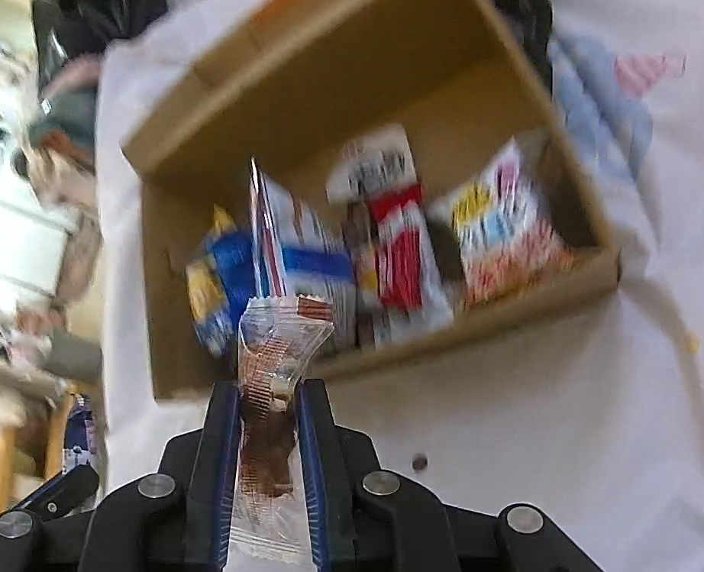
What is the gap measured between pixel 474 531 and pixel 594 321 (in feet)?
0.63

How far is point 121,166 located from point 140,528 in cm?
60.7

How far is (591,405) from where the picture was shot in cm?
21.4

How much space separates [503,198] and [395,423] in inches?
5.86

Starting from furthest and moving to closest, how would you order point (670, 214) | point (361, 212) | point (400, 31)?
point (361, 212) → point (400, 31) → point (670, 214)

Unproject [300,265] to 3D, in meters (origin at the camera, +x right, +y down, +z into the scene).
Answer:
(-0.026, -0.011, 0.239)

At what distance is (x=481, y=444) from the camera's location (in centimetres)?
24.4

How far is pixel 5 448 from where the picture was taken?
1288 mm

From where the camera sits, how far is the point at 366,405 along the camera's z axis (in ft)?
0.98

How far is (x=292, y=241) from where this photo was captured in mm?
241

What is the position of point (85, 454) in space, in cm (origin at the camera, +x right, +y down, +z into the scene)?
(-15.2, 10.2, 23.1)

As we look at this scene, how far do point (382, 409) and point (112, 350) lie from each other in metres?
0.37

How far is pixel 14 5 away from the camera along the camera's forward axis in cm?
248.1

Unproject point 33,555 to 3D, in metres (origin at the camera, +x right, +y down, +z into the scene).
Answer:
(-0.044, 0.041, 0.049)

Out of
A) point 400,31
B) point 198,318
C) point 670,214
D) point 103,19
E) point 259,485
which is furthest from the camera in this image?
point 103,19

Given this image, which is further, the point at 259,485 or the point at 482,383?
the point at 482,383

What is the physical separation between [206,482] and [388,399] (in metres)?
0.23

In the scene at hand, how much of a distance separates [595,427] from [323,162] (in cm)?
27.3

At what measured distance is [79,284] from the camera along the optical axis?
2.21 m

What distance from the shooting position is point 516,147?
22.2cm

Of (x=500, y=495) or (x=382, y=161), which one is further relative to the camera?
(x=382, y=161)

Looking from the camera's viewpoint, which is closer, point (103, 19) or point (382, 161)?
point (382, 161)

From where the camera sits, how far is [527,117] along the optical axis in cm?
27.8
